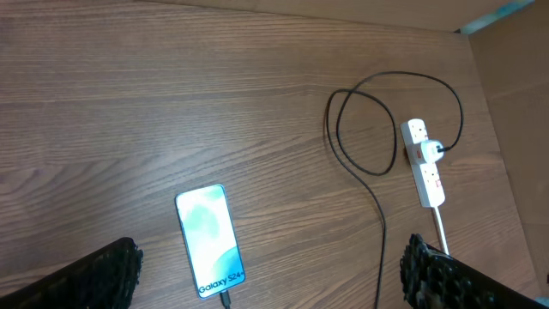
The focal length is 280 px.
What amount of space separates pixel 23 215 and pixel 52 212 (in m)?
0.029

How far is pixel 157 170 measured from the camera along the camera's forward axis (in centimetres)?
41.9

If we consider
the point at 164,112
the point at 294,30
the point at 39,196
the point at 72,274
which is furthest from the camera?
the point at 294,30

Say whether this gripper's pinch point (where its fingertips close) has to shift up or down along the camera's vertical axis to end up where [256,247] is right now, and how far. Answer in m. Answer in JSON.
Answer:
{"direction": "down", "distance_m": 0.120}

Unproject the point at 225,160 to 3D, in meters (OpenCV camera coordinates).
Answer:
(-0.084, 0.009, 0.467)

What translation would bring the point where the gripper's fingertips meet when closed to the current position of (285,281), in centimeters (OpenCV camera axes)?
(1.8, 18.3, 38.0)

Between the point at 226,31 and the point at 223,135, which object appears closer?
the point at 223,135

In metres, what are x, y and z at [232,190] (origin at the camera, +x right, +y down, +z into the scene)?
(-0.072, 0.058, 0.463)

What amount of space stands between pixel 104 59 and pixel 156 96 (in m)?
0.089

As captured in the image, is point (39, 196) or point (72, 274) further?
point (39, 196)

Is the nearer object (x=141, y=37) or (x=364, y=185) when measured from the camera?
(x=141, y=37)

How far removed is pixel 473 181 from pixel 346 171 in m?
0.445

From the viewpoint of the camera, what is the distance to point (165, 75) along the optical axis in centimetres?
45.0

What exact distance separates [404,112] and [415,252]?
668 mm

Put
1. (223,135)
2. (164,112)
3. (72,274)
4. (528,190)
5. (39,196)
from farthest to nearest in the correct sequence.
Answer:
(528,190) > (223,135) > (164,112) > (39,196) > (72,274)

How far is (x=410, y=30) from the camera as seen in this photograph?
76.0cm

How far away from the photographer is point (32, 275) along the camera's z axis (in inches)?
13.27

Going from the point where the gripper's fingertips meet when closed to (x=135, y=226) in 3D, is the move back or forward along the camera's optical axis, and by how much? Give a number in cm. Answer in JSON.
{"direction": "forward", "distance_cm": 29.8}

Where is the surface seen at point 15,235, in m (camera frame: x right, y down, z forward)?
(-0.317, 0.098, 0.337)

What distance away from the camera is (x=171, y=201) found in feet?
1.376

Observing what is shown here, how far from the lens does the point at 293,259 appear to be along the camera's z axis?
490mm

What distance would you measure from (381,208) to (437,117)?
1.092 ft

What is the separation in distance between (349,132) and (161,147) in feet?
1.232

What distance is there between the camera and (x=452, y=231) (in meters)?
0.687

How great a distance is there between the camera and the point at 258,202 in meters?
0.480

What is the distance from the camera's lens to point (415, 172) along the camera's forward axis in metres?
0.654

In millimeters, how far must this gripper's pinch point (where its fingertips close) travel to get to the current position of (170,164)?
371
